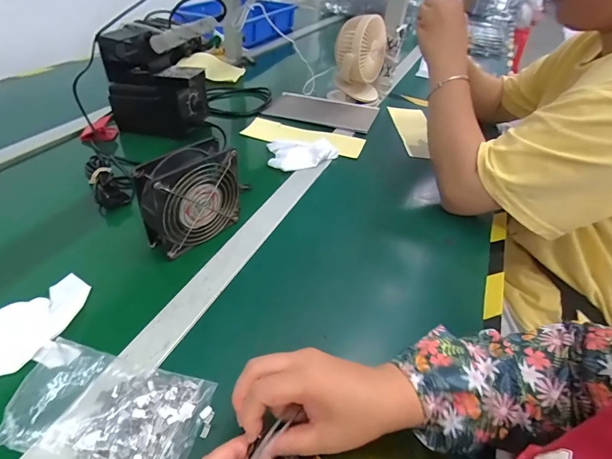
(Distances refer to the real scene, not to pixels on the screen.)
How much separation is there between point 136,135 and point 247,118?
0.235 m

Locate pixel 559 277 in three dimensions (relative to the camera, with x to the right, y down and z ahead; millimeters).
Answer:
(433, 82, 618)

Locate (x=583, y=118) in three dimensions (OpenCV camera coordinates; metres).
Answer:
(0.342, -0.136, 0.451)

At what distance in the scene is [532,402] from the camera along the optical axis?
11.21 inches

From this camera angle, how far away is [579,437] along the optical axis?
0.217 meters

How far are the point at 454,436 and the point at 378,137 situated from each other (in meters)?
0.597

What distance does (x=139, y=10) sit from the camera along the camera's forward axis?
1.039 m

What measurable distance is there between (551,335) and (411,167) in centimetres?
42.6

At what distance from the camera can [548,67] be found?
2.354 ft

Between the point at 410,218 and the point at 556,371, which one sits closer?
the point at 556,371

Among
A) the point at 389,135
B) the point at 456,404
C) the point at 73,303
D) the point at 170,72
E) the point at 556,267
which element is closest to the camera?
the point at 456,404

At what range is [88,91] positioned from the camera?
3.035ft

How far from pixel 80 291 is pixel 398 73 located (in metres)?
1.071

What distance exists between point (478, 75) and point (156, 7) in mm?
889

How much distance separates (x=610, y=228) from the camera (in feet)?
1.745

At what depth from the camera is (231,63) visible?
1.075 metres

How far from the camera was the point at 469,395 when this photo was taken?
10.96 inches

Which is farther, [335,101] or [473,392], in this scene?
[335,101]

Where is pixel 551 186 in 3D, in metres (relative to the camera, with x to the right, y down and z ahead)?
(0.331, -0.058, 0.491)

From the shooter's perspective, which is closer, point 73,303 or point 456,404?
point 456,404

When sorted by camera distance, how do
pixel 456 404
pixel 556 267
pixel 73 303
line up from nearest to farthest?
pixel 456 404
pixel 73 303
pixel 556 267

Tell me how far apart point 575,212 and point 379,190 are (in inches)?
11.61

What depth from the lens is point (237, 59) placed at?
1.060 metres
